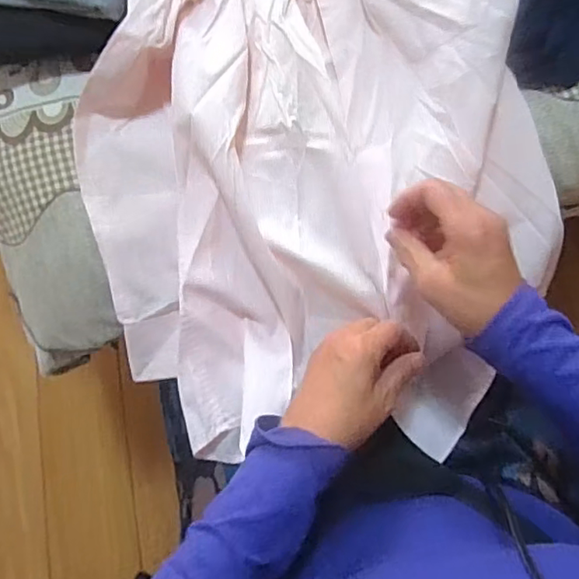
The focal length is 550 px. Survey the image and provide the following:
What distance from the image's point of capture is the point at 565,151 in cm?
51.9

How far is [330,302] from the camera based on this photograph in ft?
1.72

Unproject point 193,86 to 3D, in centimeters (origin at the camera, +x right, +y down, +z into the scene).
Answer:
(-8.7, -18.7, 48.5)

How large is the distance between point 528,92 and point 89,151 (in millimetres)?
435

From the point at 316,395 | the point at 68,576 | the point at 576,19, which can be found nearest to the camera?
the point at 316,395

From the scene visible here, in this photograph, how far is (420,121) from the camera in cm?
48.9

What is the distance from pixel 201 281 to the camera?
509mm

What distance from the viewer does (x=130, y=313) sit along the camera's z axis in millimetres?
540

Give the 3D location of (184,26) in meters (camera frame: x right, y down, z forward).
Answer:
(-0.099, -0.250, 0.493)

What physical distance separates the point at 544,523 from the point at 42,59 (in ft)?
2.08

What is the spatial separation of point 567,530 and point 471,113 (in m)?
0.35

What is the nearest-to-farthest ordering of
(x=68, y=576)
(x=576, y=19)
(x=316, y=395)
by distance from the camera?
(x=316, y=395) → (x=576, y=19) → (x=68, y=576)

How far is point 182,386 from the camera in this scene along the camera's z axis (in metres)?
0.52

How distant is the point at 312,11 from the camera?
1.737ft

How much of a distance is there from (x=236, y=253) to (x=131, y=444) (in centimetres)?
61.8

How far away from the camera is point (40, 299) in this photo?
1.957ft

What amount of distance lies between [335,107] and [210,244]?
0.17 m

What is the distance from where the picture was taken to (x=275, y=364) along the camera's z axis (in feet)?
1.67

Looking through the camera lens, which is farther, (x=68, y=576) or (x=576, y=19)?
(x=68, y=576)

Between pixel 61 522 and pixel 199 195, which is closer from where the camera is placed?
pixel 199 195

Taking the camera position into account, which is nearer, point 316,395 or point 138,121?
point 316,395

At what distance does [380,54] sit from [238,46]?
0.14 m

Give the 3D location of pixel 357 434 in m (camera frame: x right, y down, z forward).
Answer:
(0.051, 0.098, 0.422)
